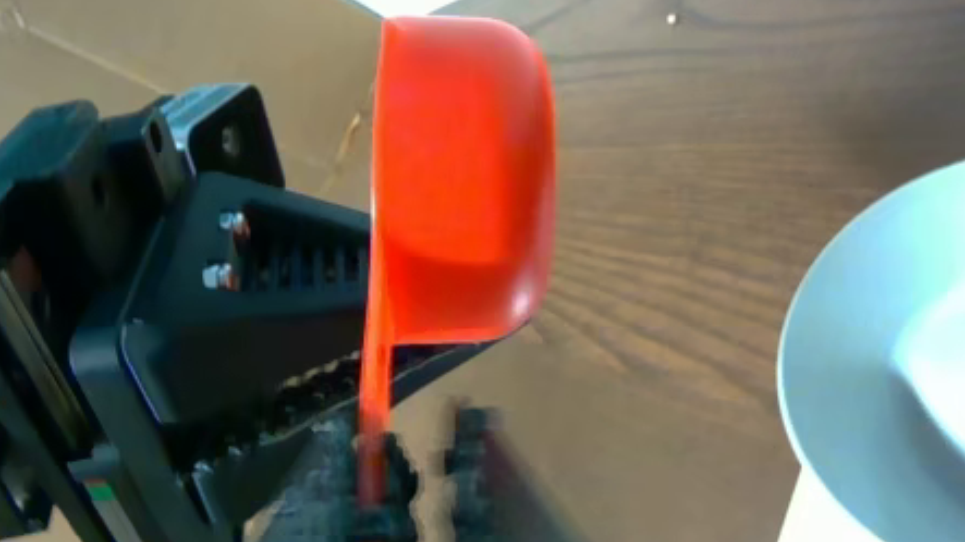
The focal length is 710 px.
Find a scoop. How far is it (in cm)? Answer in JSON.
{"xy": [465, 101], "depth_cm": 9.9}
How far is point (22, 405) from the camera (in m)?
0.120
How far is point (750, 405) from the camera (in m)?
0.321
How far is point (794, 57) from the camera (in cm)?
37.6
